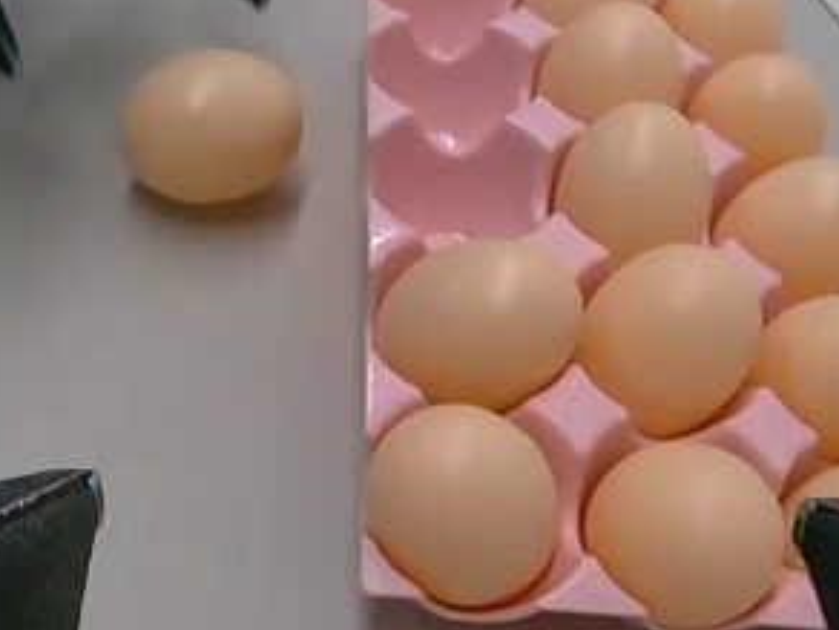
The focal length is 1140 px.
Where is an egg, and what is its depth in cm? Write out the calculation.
Location: (464, 510)
Endpoints: (391, 430), (537, 577)
Span in the image = √((537 − 391)² + (577 − 430)²) = 207 px
True span ≈ 4.2 cm
Distance = focal length × true span ÷ span in the image = 1140 × 4.2 ÷ 207 = 23.1 cm
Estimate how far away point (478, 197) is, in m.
0.309
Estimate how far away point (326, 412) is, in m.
0.283
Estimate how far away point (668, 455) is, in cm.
24.1
